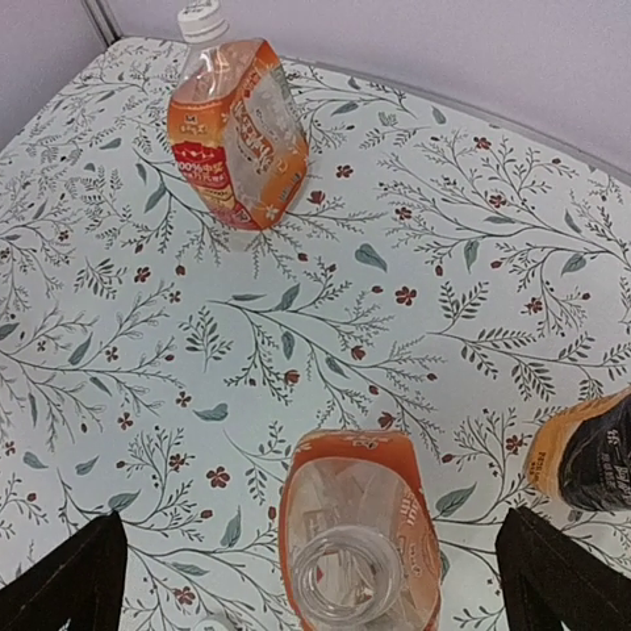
Prompt: Left or right: which way must the jaws travel to line up with the white cap at <203, 23>?
Response: left

Prompt: Needed: the hand-frame displacement taking the fingertips to the bottle at <238, 141>. [inches] Digits only. Count right and up and forward as positive.
Response: [-1.9, 2.7, 10.4]

Prompt: For alignment with the white cap at <203, 23>, how much vertical motion in the tool frame does the gripper need in inches? Digits only. Use signs: + is up.
Response: 6.0

Prompt: I want to know how far the white cap at <203, 23> is from the camera. [inches] Digits only.
Response: 9.3

